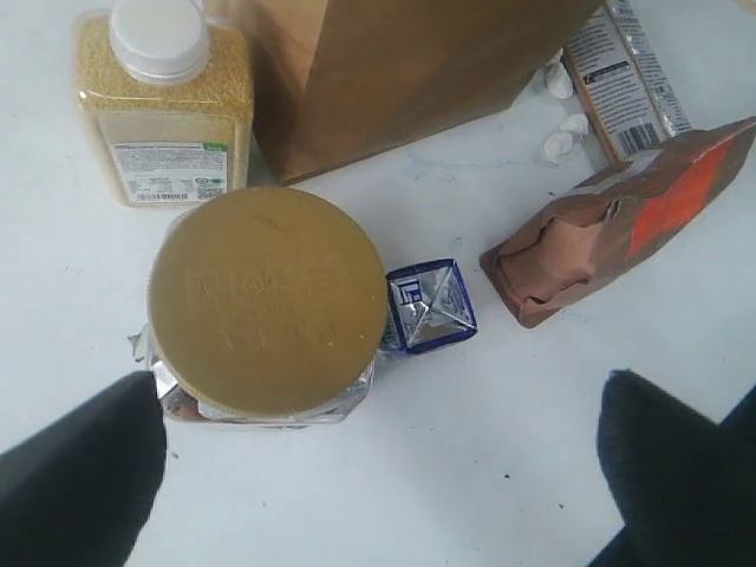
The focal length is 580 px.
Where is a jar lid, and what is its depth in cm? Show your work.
Location: (268, 298)
Edges: (147, 304), (386, 309)
Size in pixels = √((386 − 147)² + (309 − 304)²) = 239 px
True size ≈ 9.0 cm
Depth = focal length × true size / size in pixels = 580 × 9.0 / 239 = 21.8 cm
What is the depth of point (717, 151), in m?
0.330
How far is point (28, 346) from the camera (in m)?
0.348
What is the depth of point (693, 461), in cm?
8.8
